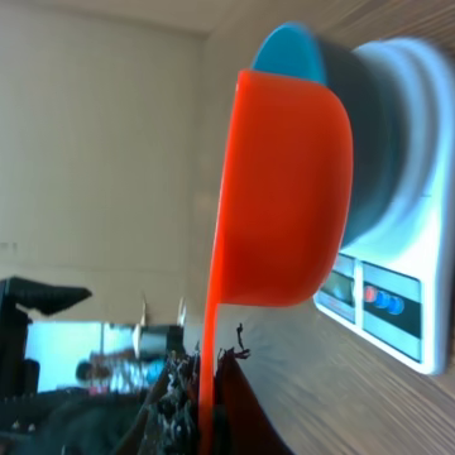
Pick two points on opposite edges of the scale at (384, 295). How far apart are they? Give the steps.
True size: about 21.2 cm
Edge pixels: (378, 346), (414, 39)
Size in the image = sqrt((414 - 378)^2 + (346 - 39)^2) = 309 px
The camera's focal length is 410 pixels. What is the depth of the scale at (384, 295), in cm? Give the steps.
Depth = focal length * true size / size in the image = 410 * 21.2 / 309 = 28.1 cm
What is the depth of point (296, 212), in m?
0.093
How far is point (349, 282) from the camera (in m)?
0.331
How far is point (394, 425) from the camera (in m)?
0.298
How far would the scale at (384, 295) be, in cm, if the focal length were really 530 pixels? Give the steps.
Depth = focal length * true size / size in the image = 530 * 21.2 / 309 = 36.4 cm
